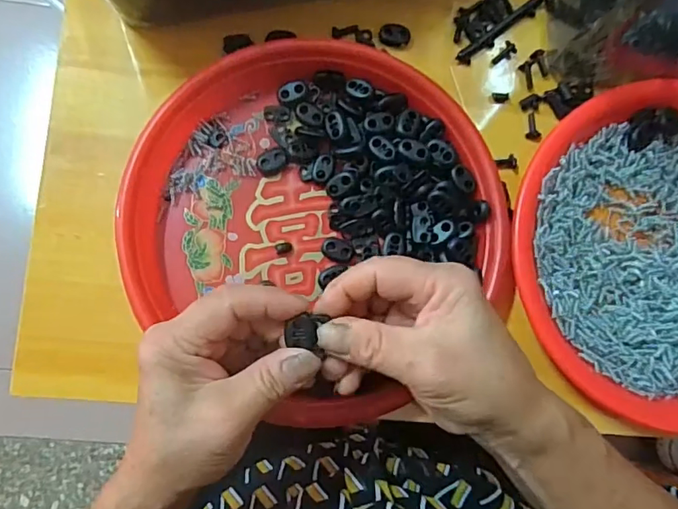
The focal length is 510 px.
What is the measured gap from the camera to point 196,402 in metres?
0.224

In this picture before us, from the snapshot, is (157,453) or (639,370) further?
(639,370)

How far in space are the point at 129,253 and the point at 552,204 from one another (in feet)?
0.902

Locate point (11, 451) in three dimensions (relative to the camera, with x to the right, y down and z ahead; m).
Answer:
(-0.513, 0.308, 0.771)

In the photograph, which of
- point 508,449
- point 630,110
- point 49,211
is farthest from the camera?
point 630,110

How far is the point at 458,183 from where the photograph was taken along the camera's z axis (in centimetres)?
33.9

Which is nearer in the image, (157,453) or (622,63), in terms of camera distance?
(157,453)

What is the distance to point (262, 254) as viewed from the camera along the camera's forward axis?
0.336 m

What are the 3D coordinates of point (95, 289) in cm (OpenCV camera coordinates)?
(-16.1, 2.3, 33.0)

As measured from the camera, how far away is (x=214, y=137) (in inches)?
13.40

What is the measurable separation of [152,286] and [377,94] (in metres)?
0.195

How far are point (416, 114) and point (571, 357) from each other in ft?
0.613

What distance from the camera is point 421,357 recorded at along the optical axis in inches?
9.09

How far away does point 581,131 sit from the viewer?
353mm

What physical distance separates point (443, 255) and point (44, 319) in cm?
25.8

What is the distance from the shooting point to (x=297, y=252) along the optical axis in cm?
33.9

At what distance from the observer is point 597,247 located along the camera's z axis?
355 millimetres

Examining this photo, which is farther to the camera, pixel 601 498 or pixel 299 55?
pixel 299 55

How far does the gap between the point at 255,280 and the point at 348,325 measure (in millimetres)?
107

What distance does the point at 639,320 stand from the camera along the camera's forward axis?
34.8 centimetres

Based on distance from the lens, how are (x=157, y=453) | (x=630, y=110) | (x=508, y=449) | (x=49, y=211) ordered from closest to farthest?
(x=157, y=453) < (x=508, y=449) < (x=49, y=211) < (x=630, y=110)

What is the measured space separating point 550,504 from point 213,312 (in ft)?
0.656

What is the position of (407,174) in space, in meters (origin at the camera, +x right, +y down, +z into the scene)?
(0.042, -0.051, 0.329)
